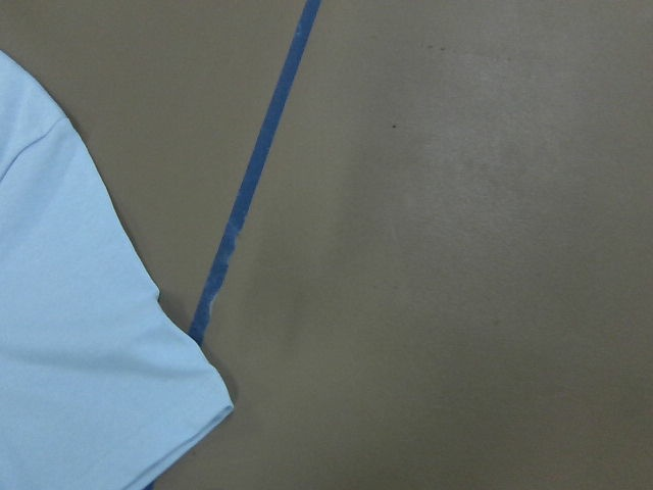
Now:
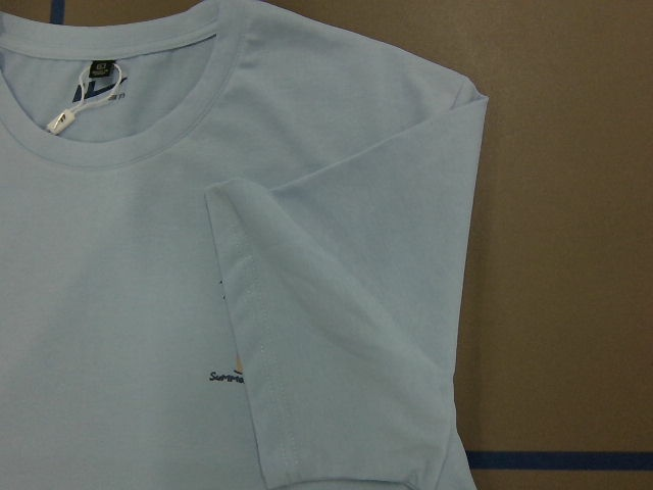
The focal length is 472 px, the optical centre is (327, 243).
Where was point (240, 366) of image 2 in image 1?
out of view
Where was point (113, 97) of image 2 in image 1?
out of view
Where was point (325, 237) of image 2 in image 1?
out of view
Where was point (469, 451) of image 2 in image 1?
out of view
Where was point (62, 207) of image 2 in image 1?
out of view
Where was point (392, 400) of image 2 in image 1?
out of view
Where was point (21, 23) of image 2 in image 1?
out of view
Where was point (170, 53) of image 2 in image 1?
out of view
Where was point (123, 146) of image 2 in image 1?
out of view
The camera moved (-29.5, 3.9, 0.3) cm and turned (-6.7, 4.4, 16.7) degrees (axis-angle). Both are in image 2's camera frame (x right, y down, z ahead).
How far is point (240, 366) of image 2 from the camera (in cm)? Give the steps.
Match in image 1: out of view, so can't triangulate
Depth: about 28.0 cm
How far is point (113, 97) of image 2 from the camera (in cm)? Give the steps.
Match in image 1: out of view, so can't triangulate
Depth: about 31.0 cm
